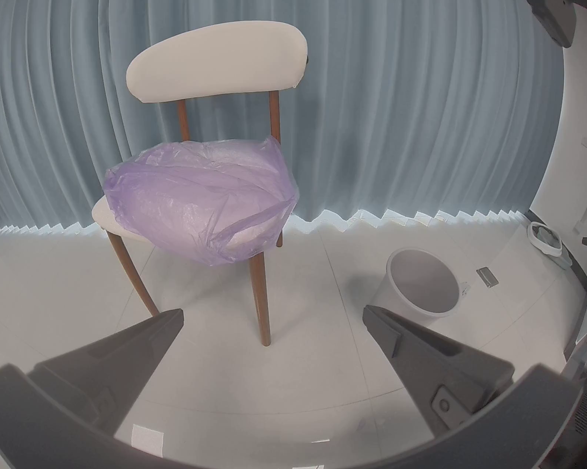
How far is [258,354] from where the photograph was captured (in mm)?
507

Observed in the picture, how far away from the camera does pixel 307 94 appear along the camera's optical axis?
1.936 ft

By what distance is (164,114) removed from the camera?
1.626 ft

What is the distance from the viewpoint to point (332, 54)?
47.8 cm

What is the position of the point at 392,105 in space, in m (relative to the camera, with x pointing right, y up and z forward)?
(0.447, 0.544, 0.681)

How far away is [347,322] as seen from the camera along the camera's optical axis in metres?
0.604

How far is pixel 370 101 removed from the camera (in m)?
0.599

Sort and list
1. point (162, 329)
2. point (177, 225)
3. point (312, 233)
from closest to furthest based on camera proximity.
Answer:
point (162, 329), point (177, 225), point (312, 233)

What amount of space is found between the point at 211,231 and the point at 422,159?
3.426 ft

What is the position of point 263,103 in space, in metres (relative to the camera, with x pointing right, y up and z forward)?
(-0.094, 0.455, 0.571)

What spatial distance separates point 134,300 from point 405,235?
1.267 metres

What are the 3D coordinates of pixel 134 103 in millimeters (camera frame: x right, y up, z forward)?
(-565, 470, 451)

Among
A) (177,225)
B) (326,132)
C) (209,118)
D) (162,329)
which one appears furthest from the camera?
(326,132)

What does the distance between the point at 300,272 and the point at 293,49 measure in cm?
70.2

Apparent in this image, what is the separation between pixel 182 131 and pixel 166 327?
25.57 inches

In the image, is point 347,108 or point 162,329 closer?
point 162,329

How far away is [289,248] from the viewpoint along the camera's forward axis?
846 millimetres

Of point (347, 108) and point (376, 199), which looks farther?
point (376, 199)

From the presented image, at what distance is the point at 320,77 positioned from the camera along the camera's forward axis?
526 mm

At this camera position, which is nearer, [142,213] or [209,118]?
[142,213]

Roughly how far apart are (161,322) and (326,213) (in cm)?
103.0

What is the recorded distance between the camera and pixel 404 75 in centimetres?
57.7

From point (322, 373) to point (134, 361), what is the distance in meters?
0.569
